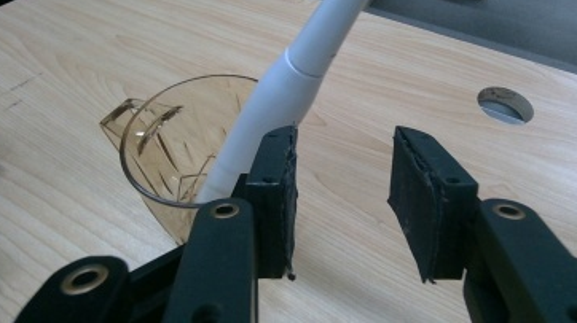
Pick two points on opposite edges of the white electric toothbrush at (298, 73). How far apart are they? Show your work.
Physical size ≈ 1.8 cm
Edges: (278, 60), (318, 86)
Size in the image = √((318 − 278)² + (86 − 60)²) = 48 px
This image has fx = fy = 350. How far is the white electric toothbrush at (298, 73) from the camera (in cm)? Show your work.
Distance from the camera = focal length × physical size ÷ size in the image = 350 × 1.8 ÷ 48 = 13.1 cm
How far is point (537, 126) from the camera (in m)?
0.304
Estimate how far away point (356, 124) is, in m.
0.298
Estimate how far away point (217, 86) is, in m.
0.183
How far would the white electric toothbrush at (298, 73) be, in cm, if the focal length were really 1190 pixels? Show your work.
Distance from the camera = focal length × physical size ÷ size in the image = 1190 × 1.8 ÷ 48 = 44.6 cm
